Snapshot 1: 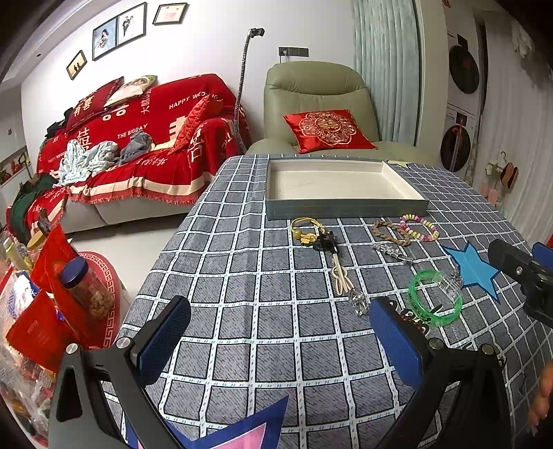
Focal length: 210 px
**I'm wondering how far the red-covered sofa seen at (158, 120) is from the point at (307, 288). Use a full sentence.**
Taking depth into account, the point at (307, 288) and the red-covered sofa seen at (158, 120) are 171.3 cm apart.

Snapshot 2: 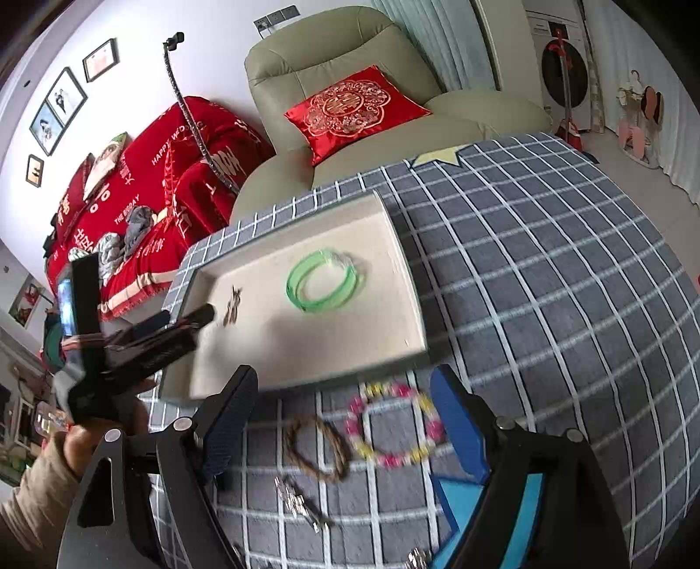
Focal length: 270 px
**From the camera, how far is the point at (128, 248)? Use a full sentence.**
The point at (128, 248) appears at a camera distance of 110.9 cm.

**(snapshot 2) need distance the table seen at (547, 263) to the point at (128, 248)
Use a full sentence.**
The point at (128, 248) lies at a distance from the table seen at (547, 263) of about 165.3 cm.

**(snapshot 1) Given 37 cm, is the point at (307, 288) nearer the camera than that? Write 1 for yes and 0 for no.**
1

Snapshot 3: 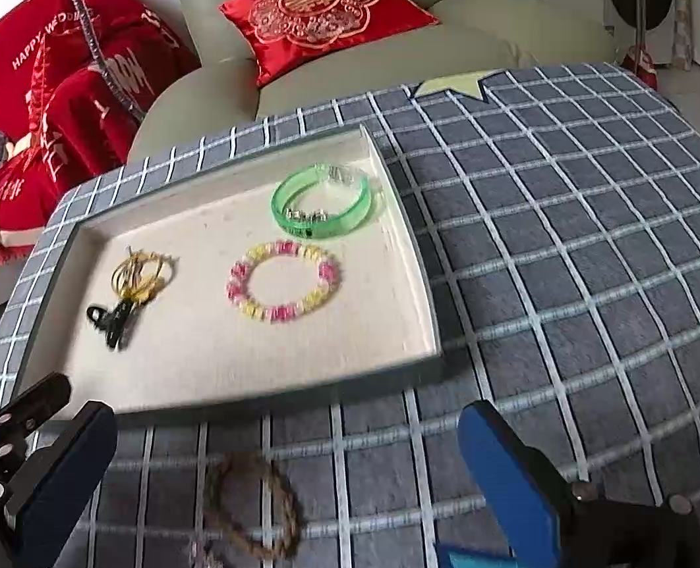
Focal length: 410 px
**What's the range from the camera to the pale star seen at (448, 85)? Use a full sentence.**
In this image, the depth of the pale star seen at (448, 85) is roughly 39.1 cm.

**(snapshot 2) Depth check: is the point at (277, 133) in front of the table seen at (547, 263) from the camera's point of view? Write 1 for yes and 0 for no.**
0

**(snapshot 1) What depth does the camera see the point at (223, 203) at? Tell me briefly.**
The scene depth at the point at (223, 203) is 38.1 cm.

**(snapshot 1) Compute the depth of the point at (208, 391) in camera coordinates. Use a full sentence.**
The camera sees the point at (208, 391) at a depth of 13.7 cm.

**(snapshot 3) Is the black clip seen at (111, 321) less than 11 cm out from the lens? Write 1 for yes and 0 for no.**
0

